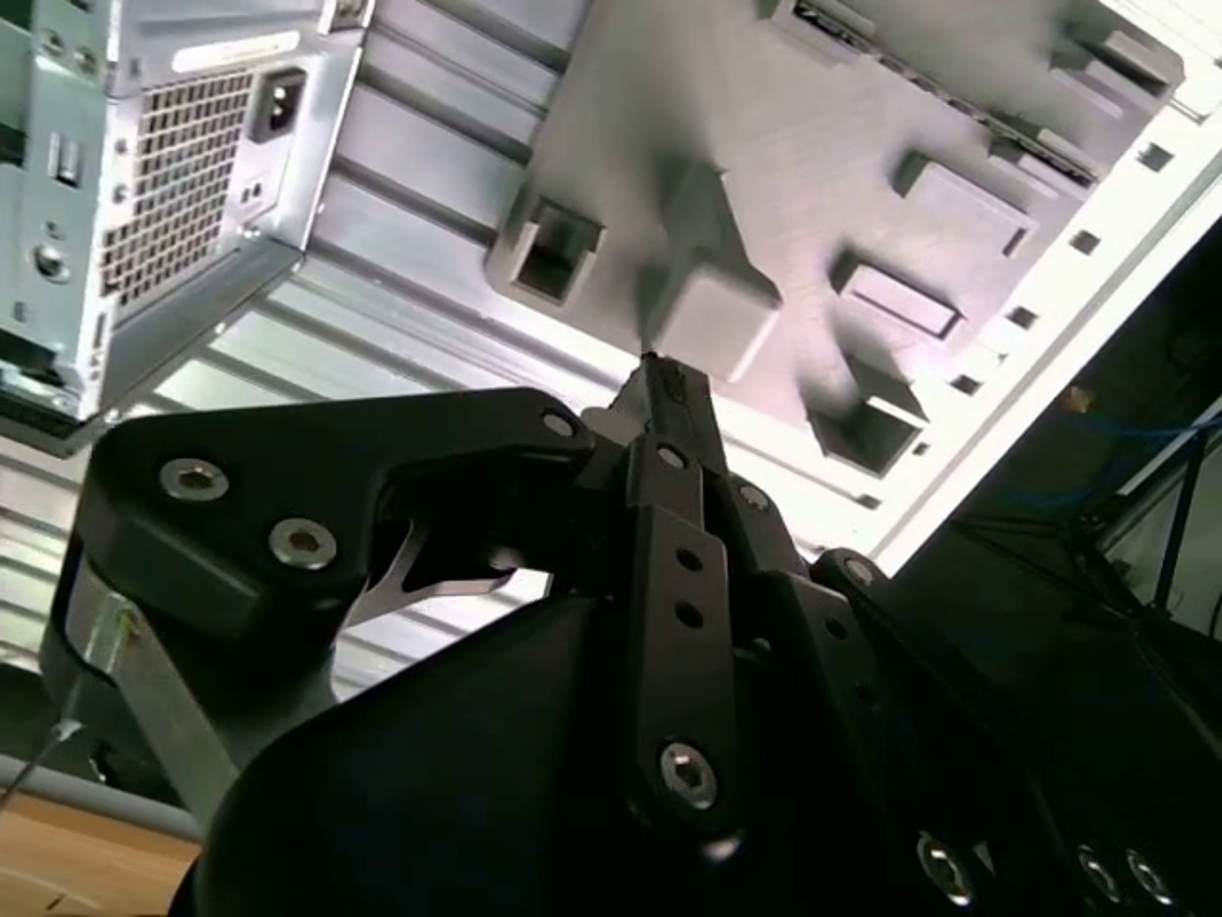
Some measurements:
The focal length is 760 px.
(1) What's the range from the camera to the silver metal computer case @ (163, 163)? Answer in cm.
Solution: Its depth is about 21.5 centimetres.
